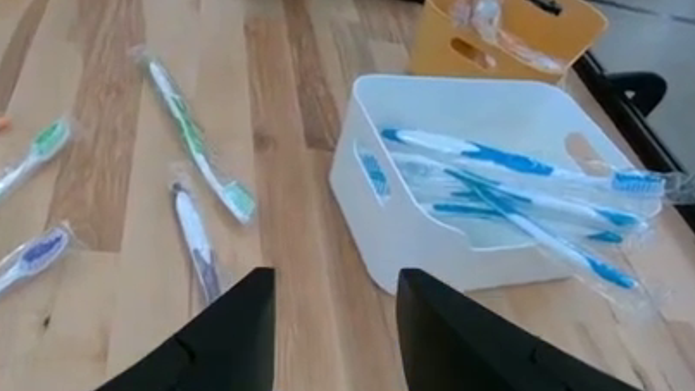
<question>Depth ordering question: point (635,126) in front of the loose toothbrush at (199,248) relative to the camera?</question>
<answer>no</answer>
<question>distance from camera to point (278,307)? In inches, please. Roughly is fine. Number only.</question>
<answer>13</answer>
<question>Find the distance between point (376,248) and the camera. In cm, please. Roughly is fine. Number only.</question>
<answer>36</answer>
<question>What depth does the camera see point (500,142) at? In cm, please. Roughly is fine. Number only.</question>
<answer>47</answer>
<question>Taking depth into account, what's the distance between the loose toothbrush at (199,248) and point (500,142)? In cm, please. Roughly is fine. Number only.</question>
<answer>27</answer>
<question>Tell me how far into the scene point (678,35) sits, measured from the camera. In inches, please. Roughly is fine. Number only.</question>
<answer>143</answer>
